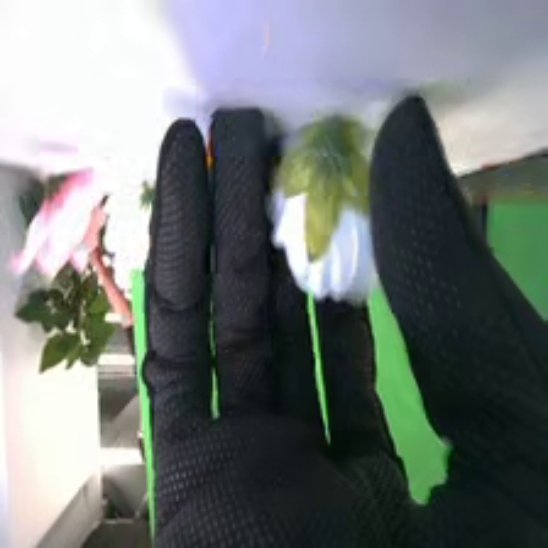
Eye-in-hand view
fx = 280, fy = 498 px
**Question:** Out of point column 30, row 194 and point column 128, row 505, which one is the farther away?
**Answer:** Point column 128, row 505

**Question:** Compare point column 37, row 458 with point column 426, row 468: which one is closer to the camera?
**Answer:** Point column 426, row 468

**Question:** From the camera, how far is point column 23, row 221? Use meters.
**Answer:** Approximately 2.29 m

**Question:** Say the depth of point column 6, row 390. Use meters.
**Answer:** Approximately 2.20 m

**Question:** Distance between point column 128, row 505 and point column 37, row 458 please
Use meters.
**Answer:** Approximately 0.93 m

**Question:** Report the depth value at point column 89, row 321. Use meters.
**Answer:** Approximately 2.47 m

